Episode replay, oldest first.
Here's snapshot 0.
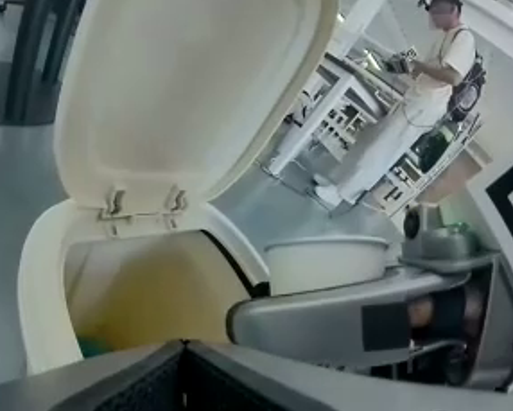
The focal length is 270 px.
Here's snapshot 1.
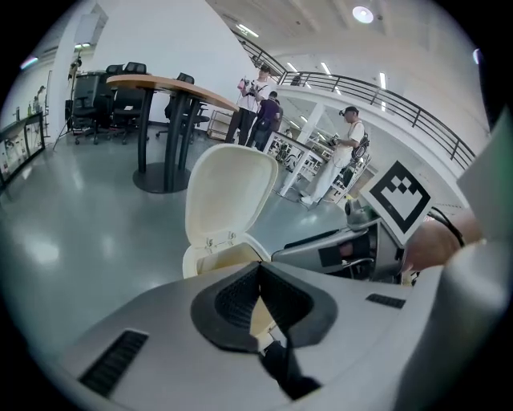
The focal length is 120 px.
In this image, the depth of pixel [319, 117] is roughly 2.89 meters.
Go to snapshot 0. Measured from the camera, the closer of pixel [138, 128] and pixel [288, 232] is pixel [138, 128].
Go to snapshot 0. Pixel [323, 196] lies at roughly 1.94 meters from the camera.
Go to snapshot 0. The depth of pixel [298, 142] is 1.52 meters.
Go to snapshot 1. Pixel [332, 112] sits 2.87 meters from the camera.
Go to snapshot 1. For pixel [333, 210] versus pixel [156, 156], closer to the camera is pixel [156, 156].
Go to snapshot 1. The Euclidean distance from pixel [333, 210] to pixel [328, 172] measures 1.16 meters.
